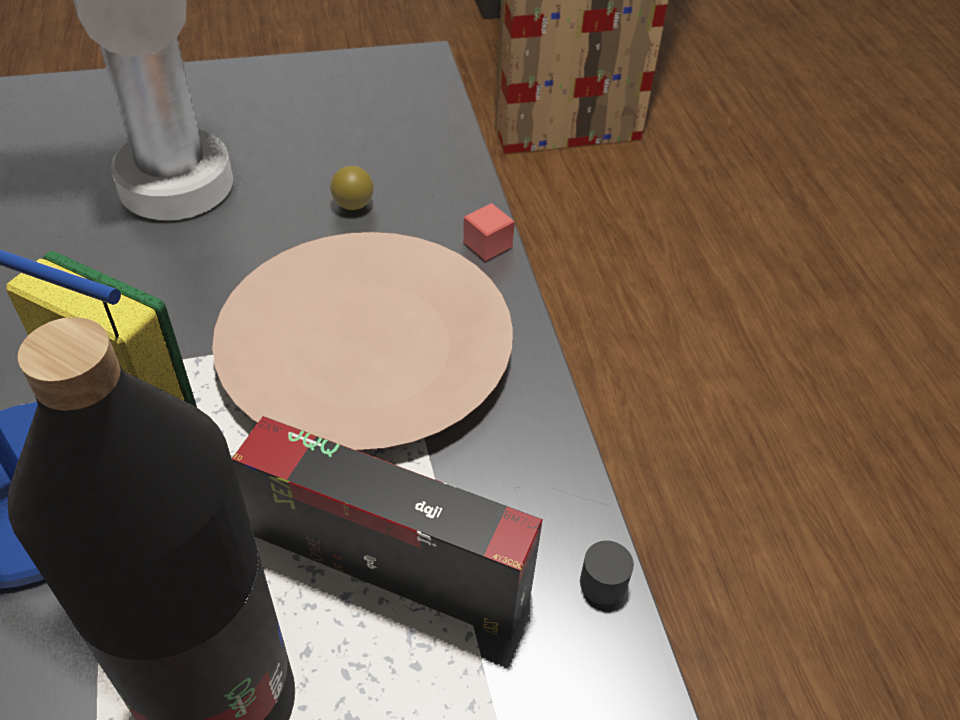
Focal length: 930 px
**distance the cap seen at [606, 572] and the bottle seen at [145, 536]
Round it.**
0.32 m

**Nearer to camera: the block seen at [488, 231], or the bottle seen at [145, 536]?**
the bottle

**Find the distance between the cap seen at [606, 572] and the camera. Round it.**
0.59 m

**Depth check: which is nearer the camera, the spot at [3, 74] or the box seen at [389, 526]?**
the box seen at [389, 526]

